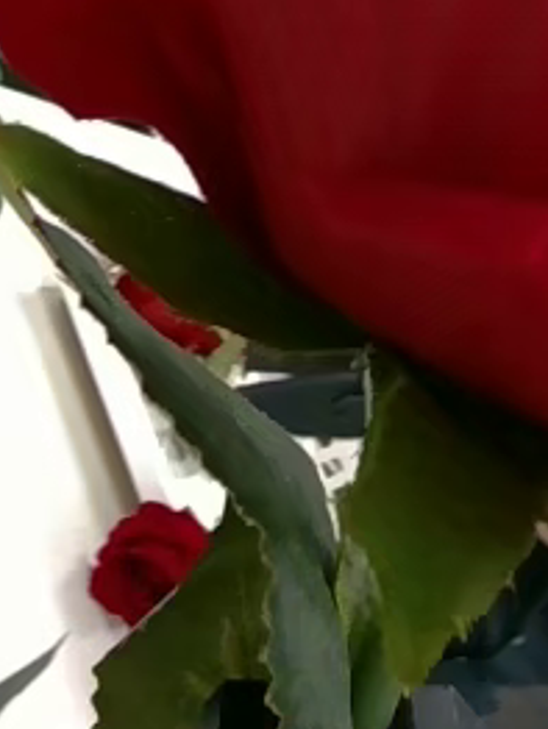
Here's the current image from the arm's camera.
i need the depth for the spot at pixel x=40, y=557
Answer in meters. 0.686
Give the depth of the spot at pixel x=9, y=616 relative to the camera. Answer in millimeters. 640
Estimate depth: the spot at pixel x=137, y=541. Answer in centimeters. 71.0
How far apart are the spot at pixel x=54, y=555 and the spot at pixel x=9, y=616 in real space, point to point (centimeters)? 6.4
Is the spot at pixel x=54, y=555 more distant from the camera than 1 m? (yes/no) no
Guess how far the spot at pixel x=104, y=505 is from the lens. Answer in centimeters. 77.4
